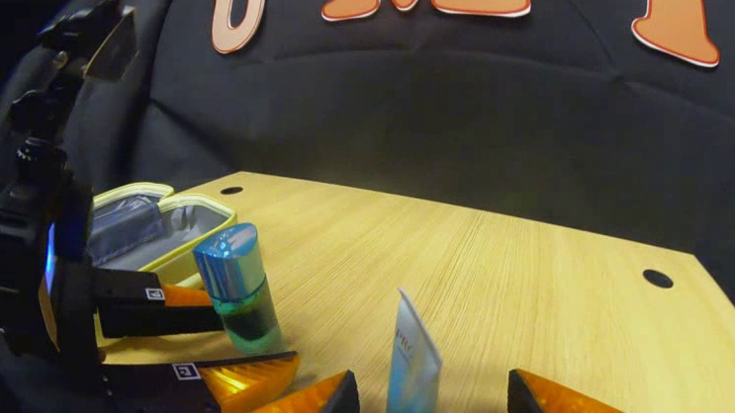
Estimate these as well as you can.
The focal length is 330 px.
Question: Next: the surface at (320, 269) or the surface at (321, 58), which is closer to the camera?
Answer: the surface at (320, 269)

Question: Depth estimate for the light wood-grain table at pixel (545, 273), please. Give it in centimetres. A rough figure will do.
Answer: 33 cm

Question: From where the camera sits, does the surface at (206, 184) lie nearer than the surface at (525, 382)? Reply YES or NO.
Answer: NO

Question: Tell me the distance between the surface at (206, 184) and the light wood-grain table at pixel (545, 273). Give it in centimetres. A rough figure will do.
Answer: 76 cm

